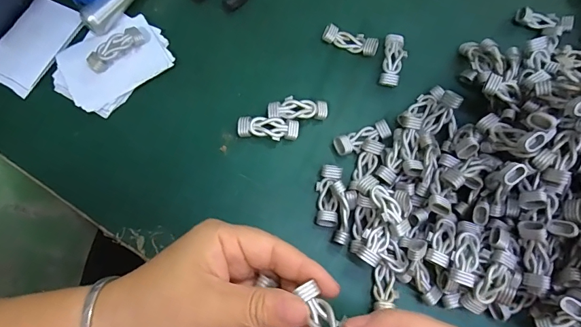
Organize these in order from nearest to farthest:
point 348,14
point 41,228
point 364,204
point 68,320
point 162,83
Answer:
point 68,320 → point 364,204 → point 162,83 → point 348,14 → point 41,228

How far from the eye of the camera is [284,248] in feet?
0.697

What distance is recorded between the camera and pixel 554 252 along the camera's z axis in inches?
10.23

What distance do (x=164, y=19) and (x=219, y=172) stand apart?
0.463 ft

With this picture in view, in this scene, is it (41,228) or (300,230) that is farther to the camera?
(41,228)

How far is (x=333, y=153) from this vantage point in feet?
0.975

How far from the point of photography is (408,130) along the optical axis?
0.289m

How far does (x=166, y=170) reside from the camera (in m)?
0.288

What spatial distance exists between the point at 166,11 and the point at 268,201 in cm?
18.6

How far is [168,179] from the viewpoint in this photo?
0.941ft

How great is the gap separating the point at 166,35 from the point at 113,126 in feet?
0.286

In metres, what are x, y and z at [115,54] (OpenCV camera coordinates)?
(-0.136, -0.085, 0.293)

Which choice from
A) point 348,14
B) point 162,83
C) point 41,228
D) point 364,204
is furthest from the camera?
point 41,228

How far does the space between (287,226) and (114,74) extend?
180 mm

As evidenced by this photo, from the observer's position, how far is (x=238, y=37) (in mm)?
321

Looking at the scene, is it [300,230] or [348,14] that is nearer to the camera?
[300,230]

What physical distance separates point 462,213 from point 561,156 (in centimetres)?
7.1

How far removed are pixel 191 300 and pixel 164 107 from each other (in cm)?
16.6

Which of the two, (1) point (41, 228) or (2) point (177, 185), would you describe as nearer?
(2) point (177, 185)

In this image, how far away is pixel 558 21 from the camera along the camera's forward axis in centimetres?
33.1

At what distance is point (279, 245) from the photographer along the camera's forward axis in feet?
0.699

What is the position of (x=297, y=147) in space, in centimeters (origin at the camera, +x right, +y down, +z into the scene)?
(0.6, -1.3, 29.8)

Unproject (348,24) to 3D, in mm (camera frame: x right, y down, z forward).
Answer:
(50, -120, 331)
